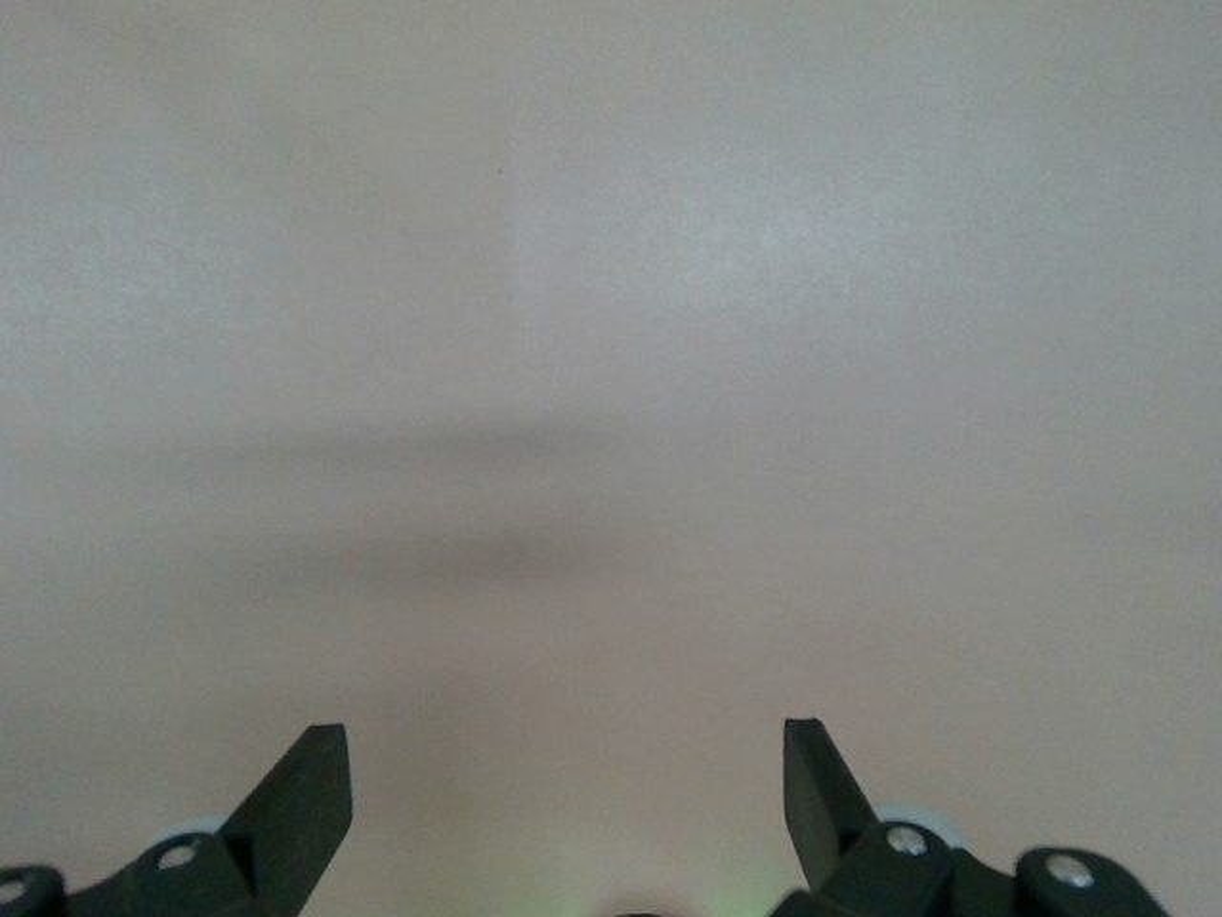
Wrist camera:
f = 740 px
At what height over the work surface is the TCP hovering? 45.1 cm
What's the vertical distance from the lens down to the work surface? 60.0 cm
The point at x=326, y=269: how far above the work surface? 0.0 cm
